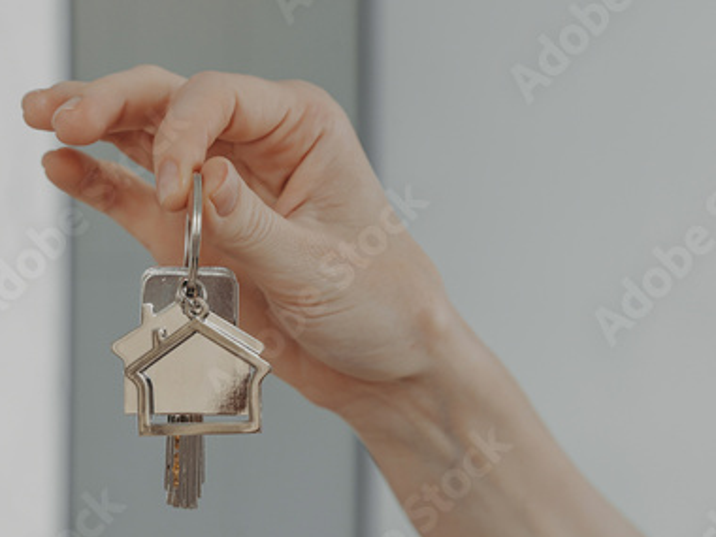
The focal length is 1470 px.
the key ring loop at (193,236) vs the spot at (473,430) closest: the key ring loop at (193,236)
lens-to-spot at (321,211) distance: 44 cm
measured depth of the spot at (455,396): 49 cm
